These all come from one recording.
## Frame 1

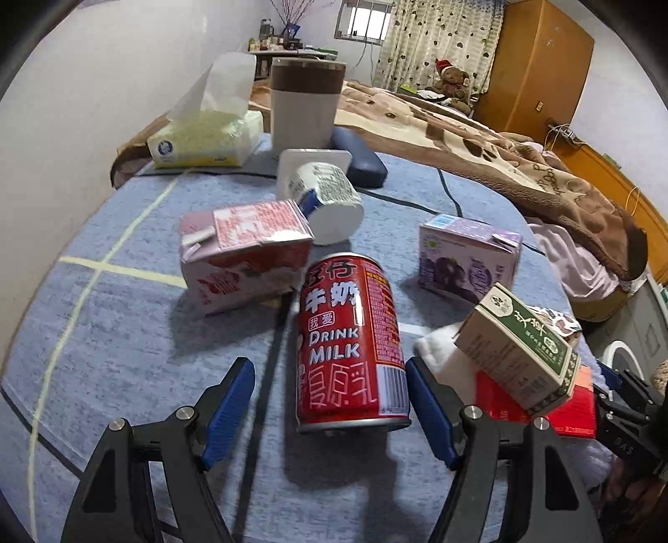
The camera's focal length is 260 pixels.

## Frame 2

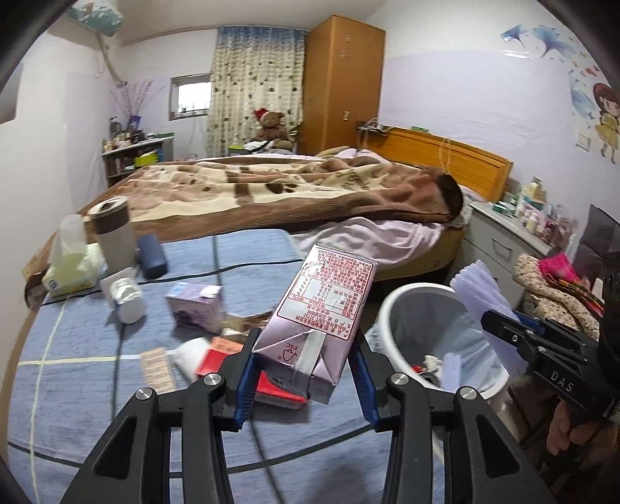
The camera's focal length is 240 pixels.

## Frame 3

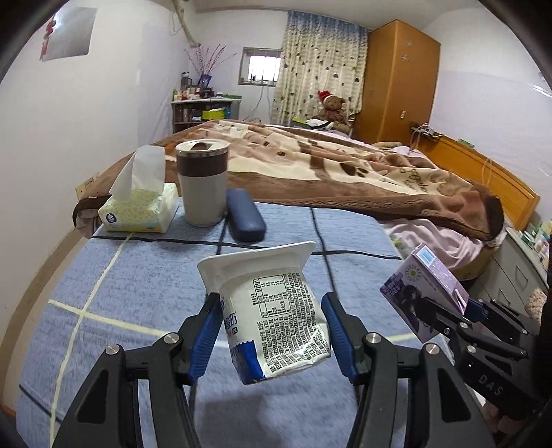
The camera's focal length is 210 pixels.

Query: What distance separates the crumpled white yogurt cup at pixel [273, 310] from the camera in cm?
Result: 9.2
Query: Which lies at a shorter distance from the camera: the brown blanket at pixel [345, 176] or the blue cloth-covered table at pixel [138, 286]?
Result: blue cloth-covered table
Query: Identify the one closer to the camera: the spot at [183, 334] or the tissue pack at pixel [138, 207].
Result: spot at [183, 334]
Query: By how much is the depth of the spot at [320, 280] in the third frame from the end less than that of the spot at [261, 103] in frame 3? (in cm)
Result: 207.8
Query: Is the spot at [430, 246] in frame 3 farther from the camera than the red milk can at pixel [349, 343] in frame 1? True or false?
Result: true
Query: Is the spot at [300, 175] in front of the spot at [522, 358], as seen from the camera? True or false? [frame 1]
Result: false
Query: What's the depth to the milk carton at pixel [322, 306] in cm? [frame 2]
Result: 10.7
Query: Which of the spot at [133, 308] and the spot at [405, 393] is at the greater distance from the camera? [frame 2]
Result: spot at [133, 308]
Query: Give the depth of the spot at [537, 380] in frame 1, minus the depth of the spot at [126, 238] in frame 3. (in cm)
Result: -20.9
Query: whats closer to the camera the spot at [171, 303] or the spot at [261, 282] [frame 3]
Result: spot at [261, 282]
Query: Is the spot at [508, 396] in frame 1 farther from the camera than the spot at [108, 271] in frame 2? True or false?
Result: false
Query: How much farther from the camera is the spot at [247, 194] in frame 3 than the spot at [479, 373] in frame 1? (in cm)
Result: 28.1
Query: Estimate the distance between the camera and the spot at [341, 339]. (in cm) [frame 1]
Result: 10.0
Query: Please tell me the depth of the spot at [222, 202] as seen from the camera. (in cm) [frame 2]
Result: 79.9
